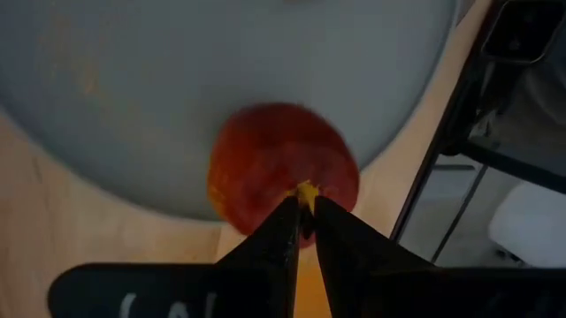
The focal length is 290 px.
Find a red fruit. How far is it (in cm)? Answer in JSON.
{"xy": [279, 151], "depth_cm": 11.6}
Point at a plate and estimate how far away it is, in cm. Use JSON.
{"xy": [130, 73], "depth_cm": 14.5}
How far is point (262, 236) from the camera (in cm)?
7.2
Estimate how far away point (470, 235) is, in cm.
204.1
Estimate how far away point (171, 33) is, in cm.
14.5
